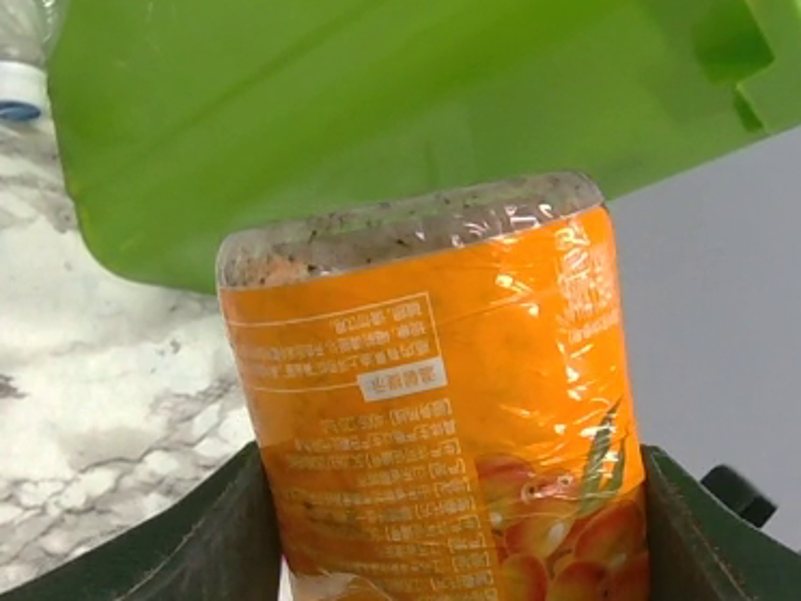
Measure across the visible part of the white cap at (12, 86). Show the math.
Physical size ≈ 3.0 cm
Edges: (12, 61), (12, 121)
Apparent size = 121 − 61 = 60 px
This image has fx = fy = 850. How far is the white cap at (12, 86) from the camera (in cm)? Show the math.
Depth = focal length × physical size / apparent size = 850 × 3.0 / 60 = 42.5 cm
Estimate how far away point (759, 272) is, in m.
0.83
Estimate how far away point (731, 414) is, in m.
0.82
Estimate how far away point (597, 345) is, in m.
0.12
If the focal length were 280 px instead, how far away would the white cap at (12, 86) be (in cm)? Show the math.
Depth = focal length × physical size / apparent size = 280 × 3.0 / 60 = 14.0 cm
